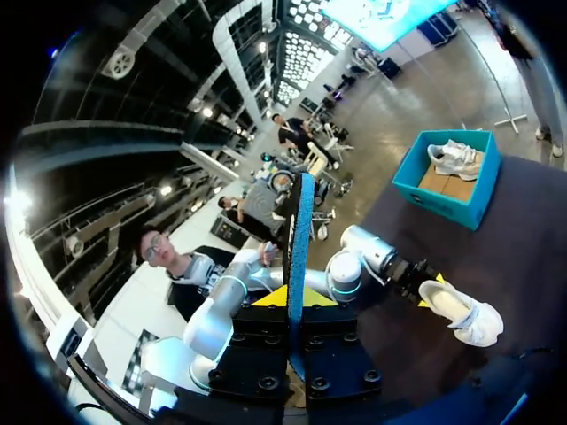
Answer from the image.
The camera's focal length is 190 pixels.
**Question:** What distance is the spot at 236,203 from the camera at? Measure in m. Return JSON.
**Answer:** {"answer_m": 3.513}

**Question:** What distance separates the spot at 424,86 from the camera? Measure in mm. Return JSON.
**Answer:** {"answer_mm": 2210}

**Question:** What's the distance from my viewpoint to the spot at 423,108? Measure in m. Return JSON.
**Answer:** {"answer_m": 2.079}

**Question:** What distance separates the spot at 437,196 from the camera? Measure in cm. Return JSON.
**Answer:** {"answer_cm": 44.0}

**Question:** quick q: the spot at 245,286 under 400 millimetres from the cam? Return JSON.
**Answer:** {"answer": false}

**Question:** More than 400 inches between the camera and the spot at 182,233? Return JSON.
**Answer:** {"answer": false}

